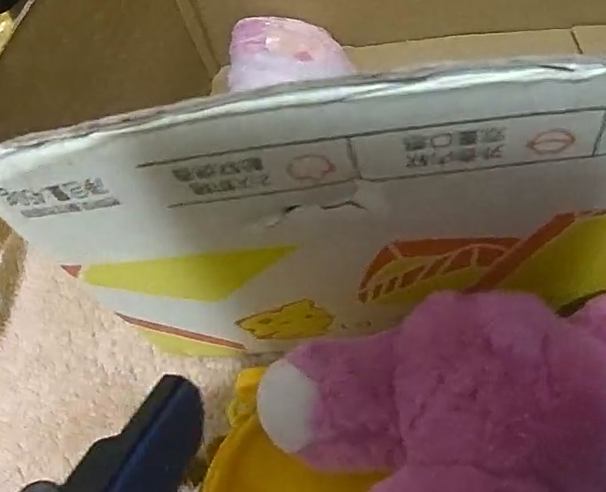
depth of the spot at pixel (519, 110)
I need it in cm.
approx. 7.4 cm

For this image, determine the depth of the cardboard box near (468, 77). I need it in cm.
approx. 6.9 cm

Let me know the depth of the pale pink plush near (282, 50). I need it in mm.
approx. 187 mm

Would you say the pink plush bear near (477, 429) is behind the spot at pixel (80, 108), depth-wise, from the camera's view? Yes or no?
no

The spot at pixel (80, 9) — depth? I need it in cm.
approx. 13.7 cm

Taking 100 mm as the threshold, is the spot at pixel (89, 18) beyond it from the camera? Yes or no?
yes

